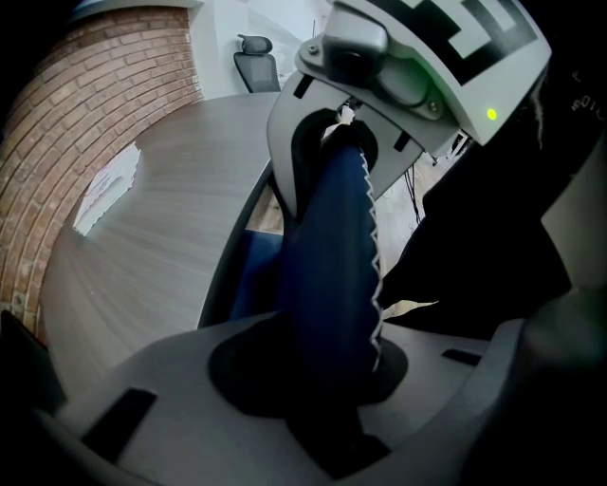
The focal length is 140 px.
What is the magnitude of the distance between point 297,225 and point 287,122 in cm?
8.7

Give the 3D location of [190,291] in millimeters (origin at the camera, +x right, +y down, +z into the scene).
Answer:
(-96, 42, 98)

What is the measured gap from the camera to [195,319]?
8.8 cm

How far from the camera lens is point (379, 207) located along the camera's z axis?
117.2cm

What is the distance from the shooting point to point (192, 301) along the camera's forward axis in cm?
9.4

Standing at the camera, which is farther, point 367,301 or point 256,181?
point 256,181

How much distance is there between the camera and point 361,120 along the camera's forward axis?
64 millimetres

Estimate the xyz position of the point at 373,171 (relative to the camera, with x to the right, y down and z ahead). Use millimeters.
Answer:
(46, -47, 84)

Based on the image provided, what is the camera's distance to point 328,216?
0.324ft

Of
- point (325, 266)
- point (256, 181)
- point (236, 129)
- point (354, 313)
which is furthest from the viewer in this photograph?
point (236, 129)

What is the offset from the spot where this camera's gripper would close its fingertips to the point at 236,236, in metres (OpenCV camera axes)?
(-0.077, -0.059, 0.029)

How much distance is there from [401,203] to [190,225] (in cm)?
156.5

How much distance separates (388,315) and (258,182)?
998 millimetres

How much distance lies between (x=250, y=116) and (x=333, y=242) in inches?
16.74

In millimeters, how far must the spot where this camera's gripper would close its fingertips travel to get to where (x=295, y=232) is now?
72

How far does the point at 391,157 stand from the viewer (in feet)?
0.241

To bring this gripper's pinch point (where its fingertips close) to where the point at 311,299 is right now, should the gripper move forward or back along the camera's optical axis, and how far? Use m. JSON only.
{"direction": "back", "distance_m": 0.021}

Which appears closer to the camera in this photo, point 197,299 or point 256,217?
point 197,299

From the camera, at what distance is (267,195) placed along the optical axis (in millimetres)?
1133

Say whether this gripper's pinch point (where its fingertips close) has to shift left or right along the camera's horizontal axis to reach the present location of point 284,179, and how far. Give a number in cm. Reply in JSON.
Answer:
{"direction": "left", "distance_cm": 2.3}

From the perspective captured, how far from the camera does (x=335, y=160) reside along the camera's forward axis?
0.112m

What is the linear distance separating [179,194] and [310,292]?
20.3 centimetres

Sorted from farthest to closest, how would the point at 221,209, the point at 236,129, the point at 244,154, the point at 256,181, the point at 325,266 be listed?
the point at 236,129
the point at 244,154
the point at 256,181
the point at 221,209
the point at 325,266

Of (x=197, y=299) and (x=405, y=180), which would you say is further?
(x=405, y=180)

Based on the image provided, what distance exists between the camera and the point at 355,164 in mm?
100

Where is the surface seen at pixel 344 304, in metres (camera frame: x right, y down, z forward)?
(0.020, 0.031, 0.066)

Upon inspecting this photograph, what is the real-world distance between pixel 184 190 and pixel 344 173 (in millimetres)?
198
